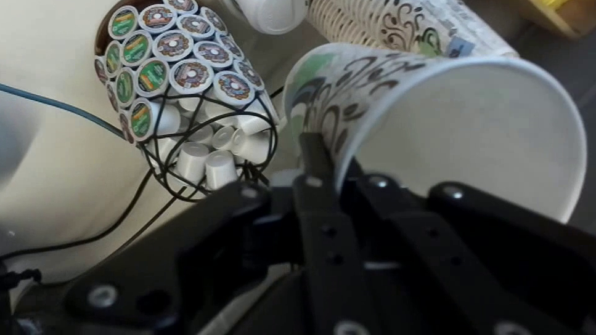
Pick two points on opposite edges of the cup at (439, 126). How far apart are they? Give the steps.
Physical span: about 11.2 cm
Edge pixels: (284, 106), (587, 146)
Apparent span = sqrt((587 - 284)^2 + (146 - 106)^2) = 306 px
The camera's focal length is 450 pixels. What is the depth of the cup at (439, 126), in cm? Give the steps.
Distance = focal length * physical span / apparent span = 450 * 11.2 / 306 = 16.5 cm
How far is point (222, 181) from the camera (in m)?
0.596
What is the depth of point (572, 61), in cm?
52.9
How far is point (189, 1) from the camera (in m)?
0.630
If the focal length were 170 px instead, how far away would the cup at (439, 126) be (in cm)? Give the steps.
Distance = focal length * physical span / apparent span = 170 * 11.2 / 306 = 6.2 cm
